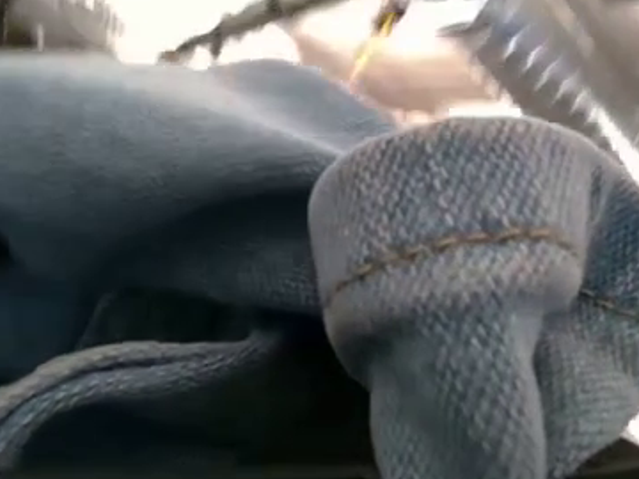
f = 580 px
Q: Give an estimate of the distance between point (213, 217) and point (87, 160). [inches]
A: Around 0.9 inches.
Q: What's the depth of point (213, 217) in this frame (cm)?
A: It's about 9.9 centimetres away.
